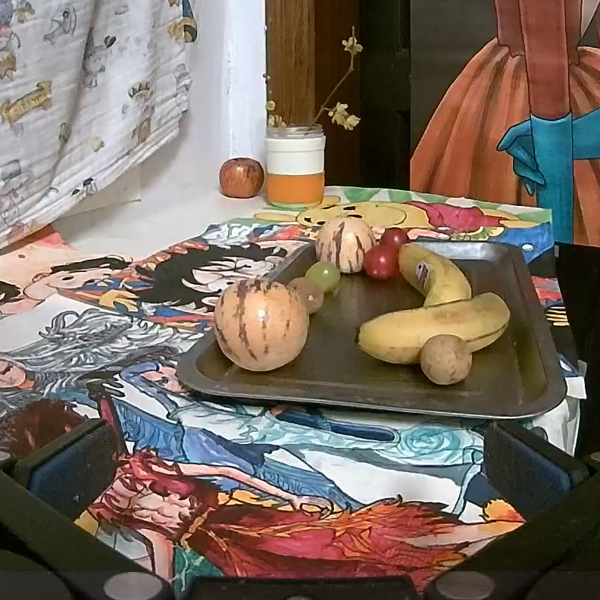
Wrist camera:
### Quick one: depth of the small brown round fruit at pixel x=443, y=358 (m)?
Depth: 0.277 metres.

### Can you tell how far the red fruit at pixel x=379, y=266 is from the camera (m)?
I'd estimate 0.451 metres.

### Looking at the small brown round fruit at pixel x=443, y=358, how wide is it (m)?
The small brown round fruit at pixel x=443, y=358: about 0.026 metres.

